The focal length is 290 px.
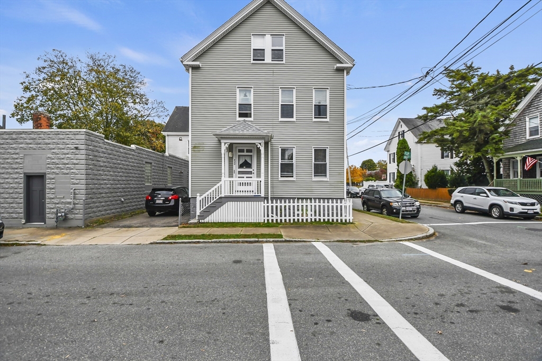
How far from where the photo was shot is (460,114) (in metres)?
23.4

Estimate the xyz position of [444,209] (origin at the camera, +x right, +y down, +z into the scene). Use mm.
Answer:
(13146, 2168, 22078)

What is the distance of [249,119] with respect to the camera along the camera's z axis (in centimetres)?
1545

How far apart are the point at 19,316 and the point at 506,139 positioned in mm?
30276

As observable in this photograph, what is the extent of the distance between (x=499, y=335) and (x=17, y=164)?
16207mm

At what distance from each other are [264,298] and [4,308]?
390cm

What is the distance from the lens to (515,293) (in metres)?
4.90

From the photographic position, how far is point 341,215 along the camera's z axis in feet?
46.7

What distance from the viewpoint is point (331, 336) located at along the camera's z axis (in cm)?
351

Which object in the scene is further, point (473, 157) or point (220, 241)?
point (473, 157)

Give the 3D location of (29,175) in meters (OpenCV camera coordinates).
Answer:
(-10.22, -0.20, 12.34)

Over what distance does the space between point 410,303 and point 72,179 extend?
13.3 m

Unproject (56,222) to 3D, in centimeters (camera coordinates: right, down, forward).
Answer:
(-880, 172, 1197)

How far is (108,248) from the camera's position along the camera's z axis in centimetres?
847

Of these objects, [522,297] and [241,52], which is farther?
[241,52]

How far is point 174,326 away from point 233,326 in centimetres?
75

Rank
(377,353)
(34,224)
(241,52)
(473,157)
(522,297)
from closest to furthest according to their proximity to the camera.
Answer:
(377,353)
(522,297)
(34,224)
(241,52)
(473,157)

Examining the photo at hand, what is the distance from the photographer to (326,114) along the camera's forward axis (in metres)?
15.6

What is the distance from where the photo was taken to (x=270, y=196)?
15500 millimetres

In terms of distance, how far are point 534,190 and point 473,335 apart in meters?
22.2

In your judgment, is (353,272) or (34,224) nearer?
(353,272)

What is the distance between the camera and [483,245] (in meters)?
8.80

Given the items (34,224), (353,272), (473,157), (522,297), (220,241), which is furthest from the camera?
(473,157)
